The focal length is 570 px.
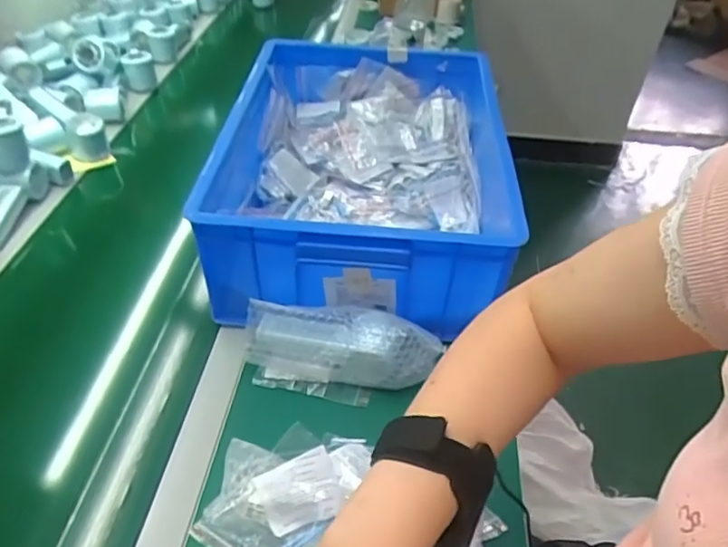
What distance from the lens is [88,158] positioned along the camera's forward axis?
2.956ft

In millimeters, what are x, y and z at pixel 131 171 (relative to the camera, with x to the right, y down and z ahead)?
(-630, -276, 1544)

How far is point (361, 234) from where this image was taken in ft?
1.805

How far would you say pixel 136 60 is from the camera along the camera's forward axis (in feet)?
3.411

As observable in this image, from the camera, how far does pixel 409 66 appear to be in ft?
2.819

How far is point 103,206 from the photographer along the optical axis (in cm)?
96.5

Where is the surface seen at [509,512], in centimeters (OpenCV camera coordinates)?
(12.7, 20.8, 49.8)

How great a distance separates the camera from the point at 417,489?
0.293 meters

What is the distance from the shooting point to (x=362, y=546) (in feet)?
0.891

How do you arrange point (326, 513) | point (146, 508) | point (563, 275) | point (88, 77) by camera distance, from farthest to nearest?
point (88, 77) → point (146, 508) → point (326, 513) → point (563, 275)

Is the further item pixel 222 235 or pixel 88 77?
pixel 88 77

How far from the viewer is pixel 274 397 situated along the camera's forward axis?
606 millimetres

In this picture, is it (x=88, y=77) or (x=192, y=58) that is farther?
(x=192, y=58)

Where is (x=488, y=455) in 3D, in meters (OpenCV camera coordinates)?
(0.070, 0.101, 0.318)

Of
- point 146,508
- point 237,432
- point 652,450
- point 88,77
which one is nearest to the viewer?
point 146,508

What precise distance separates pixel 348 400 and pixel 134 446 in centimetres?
21.5

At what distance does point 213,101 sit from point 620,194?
1664 millimetres

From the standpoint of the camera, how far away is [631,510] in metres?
1.051

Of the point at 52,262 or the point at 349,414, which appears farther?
the point at 52,262

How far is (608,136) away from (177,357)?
2507 mm

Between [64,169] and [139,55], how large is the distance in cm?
32.9

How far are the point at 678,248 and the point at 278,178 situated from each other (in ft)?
2.036

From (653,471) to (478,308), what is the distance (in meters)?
0.923
